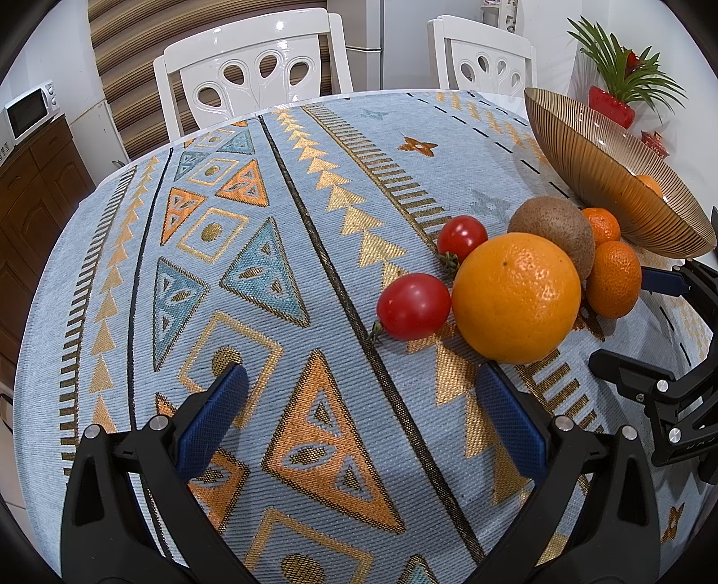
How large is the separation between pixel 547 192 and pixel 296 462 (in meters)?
0.275

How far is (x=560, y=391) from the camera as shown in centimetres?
10.3

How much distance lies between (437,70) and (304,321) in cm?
60.3

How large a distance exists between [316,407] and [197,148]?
1.070ft

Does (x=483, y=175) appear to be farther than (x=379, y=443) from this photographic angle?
Yes

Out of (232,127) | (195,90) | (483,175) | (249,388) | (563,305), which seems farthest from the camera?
(195,90)

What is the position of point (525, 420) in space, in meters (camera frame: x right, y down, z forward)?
(0.053, 0.042, 0.069)

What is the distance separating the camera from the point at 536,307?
84 mm

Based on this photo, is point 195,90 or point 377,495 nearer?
point 377,495

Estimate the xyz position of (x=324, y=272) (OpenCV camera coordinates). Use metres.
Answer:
(-0.019, -0.008, 0.148)

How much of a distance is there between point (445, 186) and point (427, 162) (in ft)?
0.125

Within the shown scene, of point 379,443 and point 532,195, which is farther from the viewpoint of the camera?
point 532,195

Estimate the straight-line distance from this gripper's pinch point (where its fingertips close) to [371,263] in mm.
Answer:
53

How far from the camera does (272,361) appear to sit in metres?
0.119

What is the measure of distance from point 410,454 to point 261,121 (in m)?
0.373

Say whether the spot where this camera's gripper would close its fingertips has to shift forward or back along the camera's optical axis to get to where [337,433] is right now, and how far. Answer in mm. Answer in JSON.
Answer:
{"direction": "back", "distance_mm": 30}

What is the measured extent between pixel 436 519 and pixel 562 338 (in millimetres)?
89

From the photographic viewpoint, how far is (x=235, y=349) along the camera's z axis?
0.122m

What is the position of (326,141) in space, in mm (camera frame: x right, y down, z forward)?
(-32, -144, 244)

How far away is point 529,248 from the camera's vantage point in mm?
94

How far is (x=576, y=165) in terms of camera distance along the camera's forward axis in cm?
14.7

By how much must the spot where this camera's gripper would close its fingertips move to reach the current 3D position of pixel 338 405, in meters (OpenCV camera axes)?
(-0.008, 0.014, -0.023)

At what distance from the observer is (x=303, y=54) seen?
380 millimetres

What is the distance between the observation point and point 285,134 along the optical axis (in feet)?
0.858

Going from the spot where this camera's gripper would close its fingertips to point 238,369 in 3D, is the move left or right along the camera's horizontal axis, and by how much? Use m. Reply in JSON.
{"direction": "left", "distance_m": 0.049}

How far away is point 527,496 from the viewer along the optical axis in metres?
0.077

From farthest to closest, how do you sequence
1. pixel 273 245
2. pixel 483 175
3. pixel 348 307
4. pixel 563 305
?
pixel 483 175 > pixel 273 245 > pixel 348 307 > pixel 563 305
